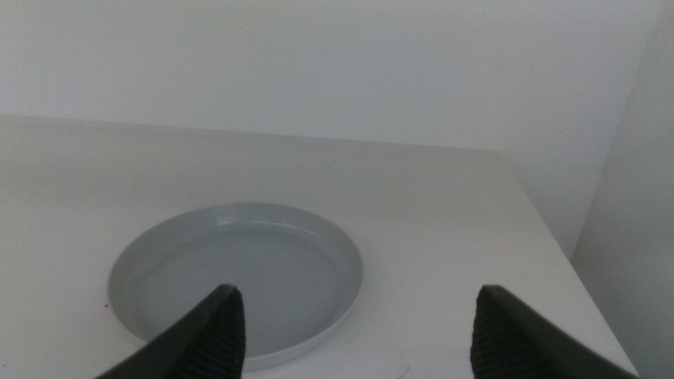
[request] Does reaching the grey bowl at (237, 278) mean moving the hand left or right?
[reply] left
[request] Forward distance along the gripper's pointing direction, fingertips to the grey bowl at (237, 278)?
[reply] around 235 millimeters
